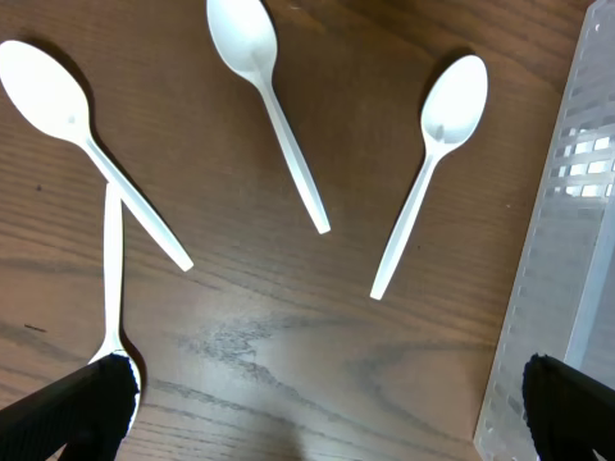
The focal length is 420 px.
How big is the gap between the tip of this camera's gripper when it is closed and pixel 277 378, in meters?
0.203

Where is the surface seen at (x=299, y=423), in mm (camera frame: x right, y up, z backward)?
(-6, -134, -288)

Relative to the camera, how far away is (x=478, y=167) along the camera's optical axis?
0.279 m

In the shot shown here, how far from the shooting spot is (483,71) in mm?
260

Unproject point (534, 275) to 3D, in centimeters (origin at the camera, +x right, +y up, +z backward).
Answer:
(14.6, -2.9, -26.1)

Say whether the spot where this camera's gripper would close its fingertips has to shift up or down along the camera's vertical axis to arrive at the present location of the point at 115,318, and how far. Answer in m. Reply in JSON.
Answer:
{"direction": "down", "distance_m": 0.023}

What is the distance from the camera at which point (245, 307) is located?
280 millimetres

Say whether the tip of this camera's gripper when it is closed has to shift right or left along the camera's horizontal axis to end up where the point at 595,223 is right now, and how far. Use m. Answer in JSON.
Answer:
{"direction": "right", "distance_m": 0.147}

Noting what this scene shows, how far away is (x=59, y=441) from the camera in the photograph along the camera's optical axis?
7.4 cm

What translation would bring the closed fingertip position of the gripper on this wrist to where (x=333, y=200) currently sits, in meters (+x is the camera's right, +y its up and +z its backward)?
(0.014, 0.054, -0.182)

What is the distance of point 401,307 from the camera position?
28.5 centimetres

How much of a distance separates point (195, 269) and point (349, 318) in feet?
0.354

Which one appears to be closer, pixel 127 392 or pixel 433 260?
pixel 127 392

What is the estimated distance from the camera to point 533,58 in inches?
10.80

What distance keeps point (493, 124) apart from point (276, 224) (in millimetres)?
162

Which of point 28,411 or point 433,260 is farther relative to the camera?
point 433,260

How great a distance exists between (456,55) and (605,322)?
8.55 inches

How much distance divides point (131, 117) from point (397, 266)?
0.653ft

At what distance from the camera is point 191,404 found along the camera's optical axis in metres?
0.284

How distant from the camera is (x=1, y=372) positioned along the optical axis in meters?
0.277

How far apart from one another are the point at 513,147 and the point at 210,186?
0.206 metres

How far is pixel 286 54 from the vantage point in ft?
0.880

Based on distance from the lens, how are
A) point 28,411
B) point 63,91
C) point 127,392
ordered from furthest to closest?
point 63,91, point 127,392, point 28,411

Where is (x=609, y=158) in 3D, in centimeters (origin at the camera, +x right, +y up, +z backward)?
(15.8, 3.8, -20.9)

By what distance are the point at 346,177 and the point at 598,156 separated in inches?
5.71

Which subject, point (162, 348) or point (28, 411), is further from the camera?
point (162, 348)

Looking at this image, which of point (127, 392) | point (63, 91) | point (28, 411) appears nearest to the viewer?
point (28, 411)
